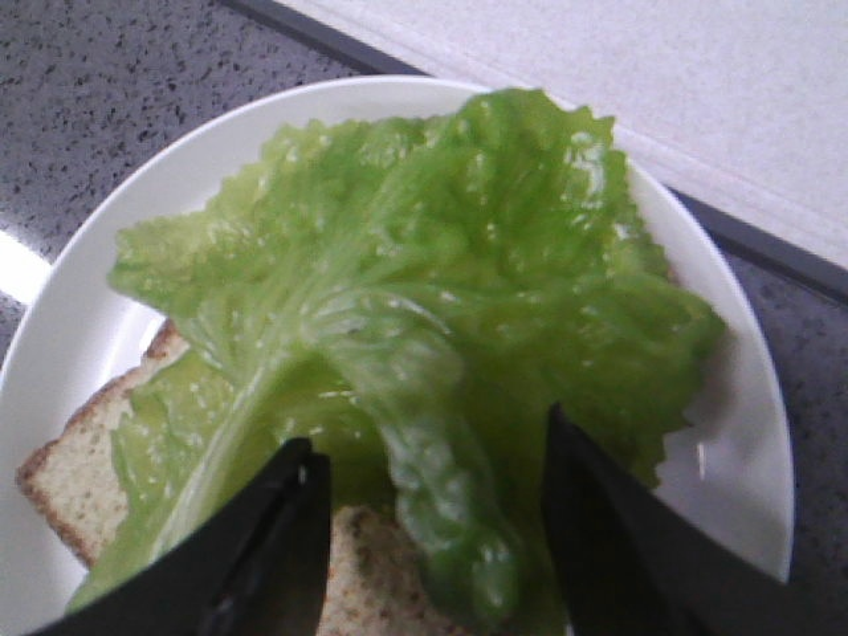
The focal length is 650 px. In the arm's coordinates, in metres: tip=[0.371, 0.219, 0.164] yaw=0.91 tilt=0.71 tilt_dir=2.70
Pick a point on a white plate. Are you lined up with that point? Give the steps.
White plate: at (725, 473)
Where the gripper would land if it went straight down: (437, 481)
Error right in the image ≈ 0.055 m
Error up in the image ≈ 0.002 m
Image right, in the arm's axes = (cos(yaw), sin(yaw)) = (cos(0.91), sin(0.91)) = (0.614, 0.790)
Image up, in the arm's axes = (-sin(yaw), cos(yaw)) = (-0.790, 0.614)
Move = error right · image right + error up · image up = 0.055 · (0.614, 0.790) + 0.002 · (-0.790, 0.614) = (0.032, 0.045) m
New position = tip + move = (0.371, 0.219) + (0.032, 0.045) = (0.403, 0.264) m
Distance to move = √(0.032² + 0.045²) = 0.055 m
Lined up (within 0.02 m)? 0.055 ≥ 0.02, so no
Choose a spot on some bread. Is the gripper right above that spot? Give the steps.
Bread: at (375, 592)
Where the gripper would land if it went straight down: (437, 481)
Error right in the image ≈ -0.017 m
Error up in the image ≈ -0.020 m
Image right, in the arm's axes = (cos(yaw), sin(yaw)) = (cos(0.91), sin(0.91)) = (0.614, 0.790)
Image up, in the arm's axes = (-sin(yaw), cos(yaw)) = (-0.790, 0.614)
Move = error right · image right + error up · image up = -0.017 · (0.614, 0.790) + (-0.020) · (-0.790, 0.614) = (0.005, -0.026) m
New position = tip + move = (0.371, 0.219) + (0.005, -0.026) = (0.376, 0.193) m
Distance to move = √(0.005² + (-0.026)²) = 0.026 m
Lined up (within 0.02 m)? 0.026 ≥ 0.02, so no
